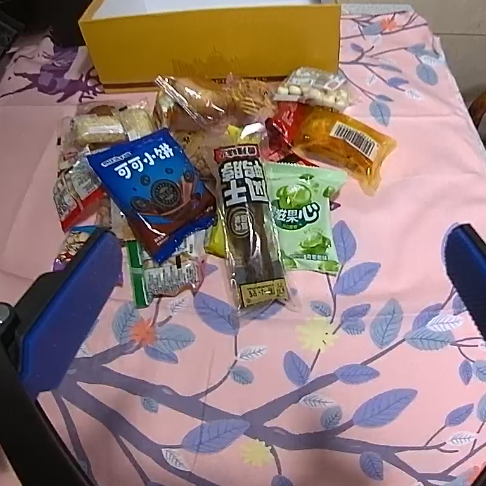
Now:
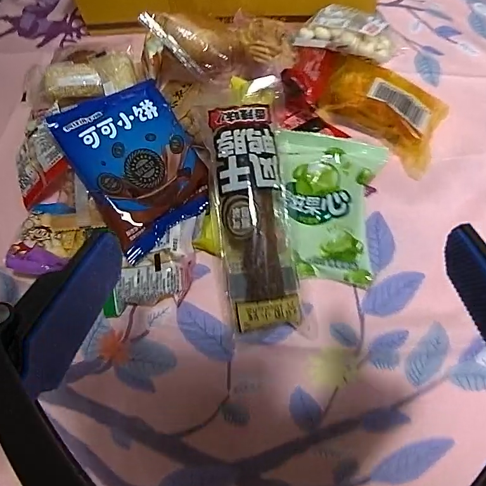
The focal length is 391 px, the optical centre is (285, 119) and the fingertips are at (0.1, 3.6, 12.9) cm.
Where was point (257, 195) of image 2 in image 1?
[252, 207]
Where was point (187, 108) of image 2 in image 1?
[194, 149]
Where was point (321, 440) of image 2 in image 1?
[310, 392]
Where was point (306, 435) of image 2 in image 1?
[298, 389]
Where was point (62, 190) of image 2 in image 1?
[97, 213]
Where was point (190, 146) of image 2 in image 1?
[198, 177]
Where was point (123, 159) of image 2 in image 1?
[150, 187]
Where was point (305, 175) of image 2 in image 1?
[286, 193]
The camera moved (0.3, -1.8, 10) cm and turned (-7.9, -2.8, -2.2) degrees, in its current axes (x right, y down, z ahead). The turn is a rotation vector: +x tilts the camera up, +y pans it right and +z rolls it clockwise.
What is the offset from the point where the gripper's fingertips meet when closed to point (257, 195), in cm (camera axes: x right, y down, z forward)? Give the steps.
Match in image 1: (252, 207)
Lens distortion: small
Without the rotation = (252, 207) rotated by (7.9, 2.8, 2.2) degrees = (269, 151)
Parallax in y = 151 - 195 = -44 px
Pixels from centre = 151 - 119 = 32 px
Depth = (focal length * move down - pixels from centre * move ahead) / parallax = (391 * (-1.8) - 32 * 10) / (-44) = (-703.8 - 320) / (-44) = -1023.8 / (-44) = 23.3 cm
Right of the camera = (x - centre x) * depth / focal length = (257 - 285) * 23.3 / 391 = -1.7 cm
Down from the camera = (y - centre y) * depth / focal length = (195 - 119) * 23.3 / 391 = 4.5 cm
Offset = (right, down, depth) - fingertips = (-1.7, 4.5, 23.3) - (0.1, 3.6, 12.9) = (-1.8, 0.9, 10.4) cm
Is that point where the fingertips would close? no
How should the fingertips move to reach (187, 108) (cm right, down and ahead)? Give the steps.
Match in image 1: (194, 149)
Lens distortion: small
Without the rotation = (194, 149) rotated by (7.9, 2.8, 2.2) degrees = (214, 92)
Parallax in x = 214 - 187 = 27 px
Pixels from centre = 214 - 285 = -71 px
Depth = (focal length * move right - pixels from centre * move ahead) / parallax = (391 * 0.3 - (-71) * 10) / 27 = (117.3 - (-710)) / 27 = 827.3 / 27 = 30.6 cm
Right of the camera = (x - centre x) * depth / focal length = (187 - 285) * 30.6 / 391 = -7.7 cm
Down from the camera = (y - centre y) * depth / focal length = (108 - 119) * 30.6 / 391 = -0.9 cm
Offset = (right, down, depth) - fingertips = (-7.7, -0.9, 30.6) - (0.1, 3.6, 12.9) = (-7.8, -4.5, 17.7) cm
Is that point where the fingertips would close? no
